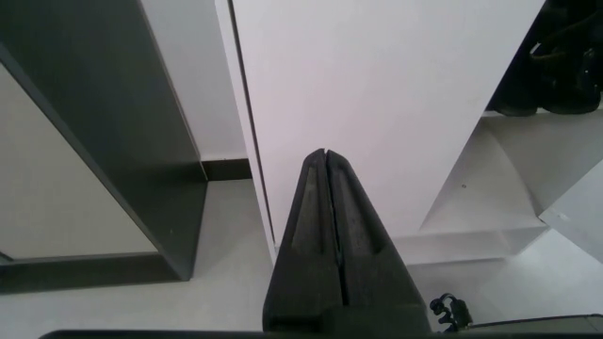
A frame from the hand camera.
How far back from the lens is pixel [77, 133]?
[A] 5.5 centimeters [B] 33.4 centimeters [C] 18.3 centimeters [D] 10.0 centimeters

B

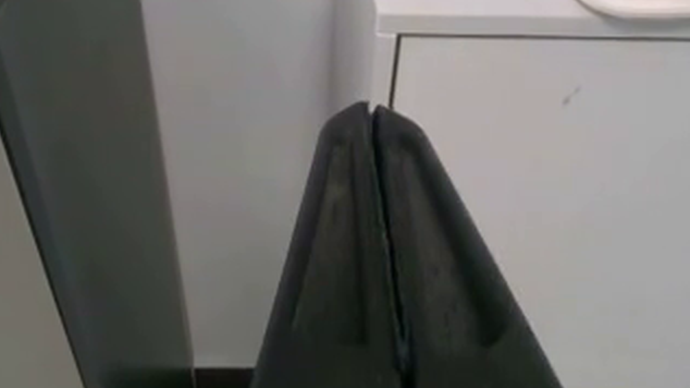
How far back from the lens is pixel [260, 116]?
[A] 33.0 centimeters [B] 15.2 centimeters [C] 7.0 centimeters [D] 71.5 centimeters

D

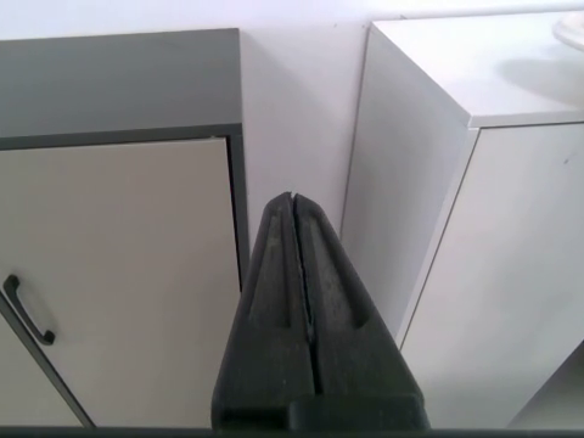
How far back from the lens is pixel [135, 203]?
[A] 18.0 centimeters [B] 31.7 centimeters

B

